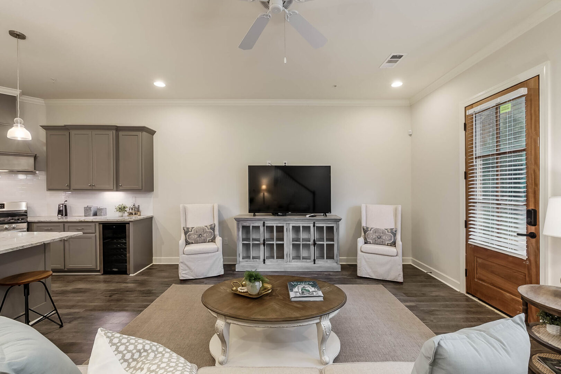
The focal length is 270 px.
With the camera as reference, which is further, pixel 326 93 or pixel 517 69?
pixel 326 93

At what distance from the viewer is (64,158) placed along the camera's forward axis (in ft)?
14.7

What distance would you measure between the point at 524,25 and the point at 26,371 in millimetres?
4069

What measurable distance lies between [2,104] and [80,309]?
3.59 m

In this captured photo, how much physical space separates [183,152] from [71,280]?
2.58 meters

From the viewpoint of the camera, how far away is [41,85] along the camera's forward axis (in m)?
4.09

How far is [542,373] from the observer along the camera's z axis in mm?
1693

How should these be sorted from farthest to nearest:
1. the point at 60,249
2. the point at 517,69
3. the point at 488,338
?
1. the point at 60,249
2. the point at 517,69
3. the point at 488,338

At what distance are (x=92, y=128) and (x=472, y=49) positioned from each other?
556 cm

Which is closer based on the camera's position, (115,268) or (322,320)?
(322,320)

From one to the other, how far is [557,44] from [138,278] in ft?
18.0

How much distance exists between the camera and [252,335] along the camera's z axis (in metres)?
2.30

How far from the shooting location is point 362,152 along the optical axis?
4879 mm

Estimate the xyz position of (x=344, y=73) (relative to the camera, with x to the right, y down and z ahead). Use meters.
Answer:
(0.89, -1.59, 3.73)

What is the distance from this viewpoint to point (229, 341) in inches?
86.4

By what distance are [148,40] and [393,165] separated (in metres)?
4.20

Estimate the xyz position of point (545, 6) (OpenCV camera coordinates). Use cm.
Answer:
(232, -158, 233)

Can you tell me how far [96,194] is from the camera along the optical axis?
15.5ft

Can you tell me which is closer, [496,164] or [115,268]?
[496,164]

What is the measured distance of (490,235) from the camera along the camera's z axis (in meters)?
2.97

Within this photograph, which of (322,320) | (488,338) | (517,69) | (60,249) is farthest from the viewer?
(60,249)

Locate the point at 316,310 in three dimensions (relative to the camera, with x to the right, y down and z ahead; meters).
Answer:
(0.26, 0.91, 1.96)

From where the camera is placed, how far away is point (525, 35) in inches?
101
